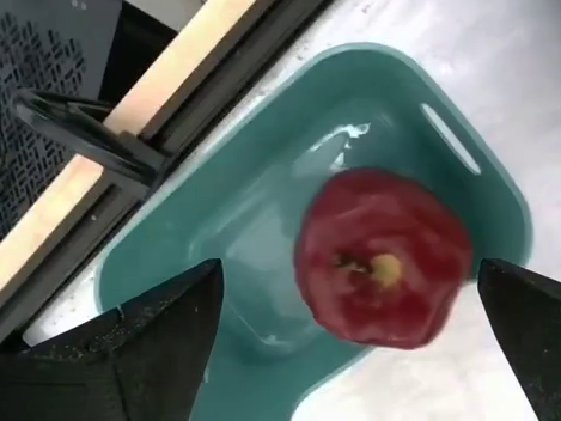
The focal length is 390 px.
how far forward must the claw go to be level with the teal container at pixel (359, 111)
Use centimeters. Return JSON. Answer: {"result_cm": 8.2}
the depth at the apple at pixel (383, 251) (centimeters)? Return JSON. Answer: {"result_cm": 11.3}
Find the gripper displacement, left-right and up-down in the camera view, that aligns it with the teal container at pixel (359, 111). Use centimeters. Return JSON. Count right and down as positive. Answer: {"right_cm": 0.9, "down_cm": -3.7}
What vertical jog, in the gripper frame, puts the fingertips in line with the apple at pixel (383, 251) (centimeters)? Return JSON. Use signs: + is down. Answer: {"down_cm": -0.5}
